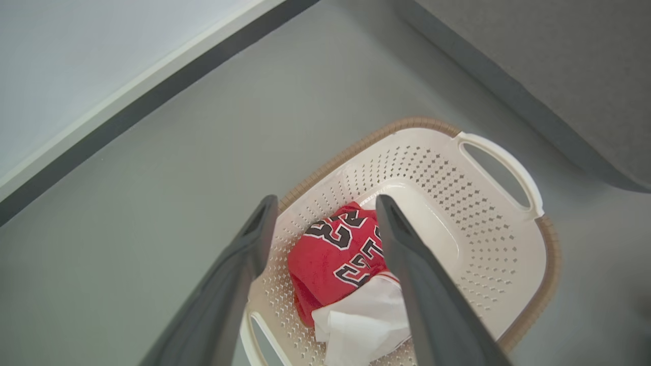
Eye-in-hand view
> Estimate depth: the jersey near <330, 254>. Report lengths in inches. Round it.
13 inches.
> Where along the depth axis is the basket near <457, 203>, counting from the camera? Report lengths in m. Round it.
0.34 metres.
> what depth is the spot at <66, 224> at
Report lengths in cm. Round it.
41 centimetres.
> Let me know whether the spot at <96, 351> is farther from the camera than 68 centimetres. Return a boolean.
False
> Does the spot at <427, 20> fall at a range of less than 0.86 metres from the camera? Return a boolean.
True
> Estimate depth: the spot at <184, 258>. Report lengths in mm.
392 millimetres.
